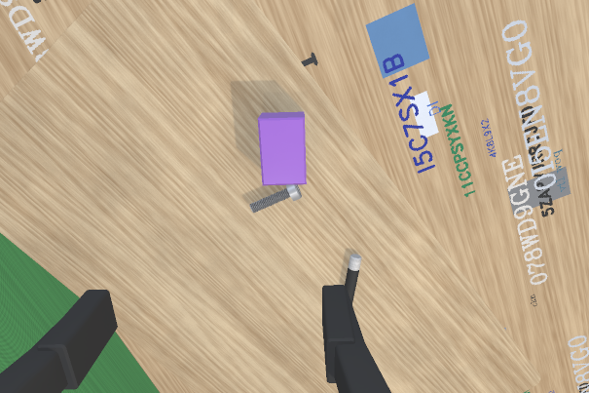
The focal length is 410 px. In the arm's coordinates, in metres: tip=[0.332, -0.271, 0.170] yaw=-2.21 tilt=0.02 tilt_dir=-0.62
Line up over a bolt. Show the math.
Bolt: at (276, 198)
Spot straight below the gripper: (265, 168)
Offset right in the picture ≈ 0.005 m
Offset up in the picture ≈ -0.029 m
Picture right, in the arm's axes = (cos(yaw), sin(yaw)) = (cos(-2.21), sin(-2.21)) = (-0.597, -0.803)
Picture up, in the arm's axes = (-sin(yaw), cos(yaw)) = (0.803, -0.597)
Move = offset right × picture right + offset up × picture up = 0.005 × (-0.597, -0.803) + (-0.029) × (0.803, -0.597) = (-0.026, 0.013) m
New position = tip + move = (0.332, -0.271) + (-0.026, 0.013) = (0.306, -0.258) m
Distance to move = √((-0.026)² + 0.013²) = 0.029 m
Lined up before the move (within 0.02 m)? 0.029 ≥ 0.02, so no
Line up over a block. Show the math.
Block: at (282, 148)
Spot straight below the gripper: (265, 168)
Offset right in the picture ≈ 0.013 m
Offset up in the picture ≈ 0.013 m
Picture right, in the arm's axes = (cos(yaw), sin(yaw)) = (cos(-2.21), sin(-2.21)) = (-0.597, -0.803)
Picture up, in the arm's axes = (-sin(yaw), cos(yaw)) = (0.803, -0.597)
Move = offset right × picture right + offset up × picture up = 0.013 × (-0.597, -0.803) + 0.013 × (0.803, -0.597) = (0.003, -0.018) m
New position = tip + move = (0.332, -0.271) + (0.003, -0.018) = (0.335, -0.289) m
Distance to move = √(0.003² + (-0.018)²) = 0.018 m
Lined up before the move (within 0.02 m)? 0.018 < 0.02, so yes
